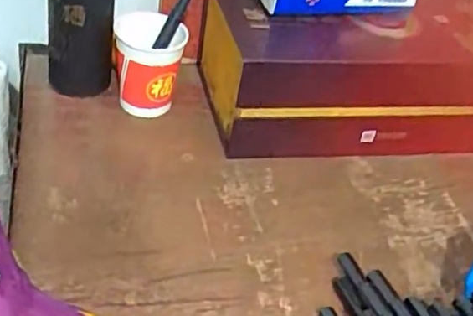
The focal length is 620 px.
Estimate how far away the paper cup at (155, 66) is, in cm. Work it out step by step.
Edge pixels: (150, 11), (150, 118)
Actual size ≈ 10.6 cm
Apparent size = 118 - 11 = 107 px
Depth = focal length * actual size / apparent size = 620 * 10.6 / 107 = 61.4 cm
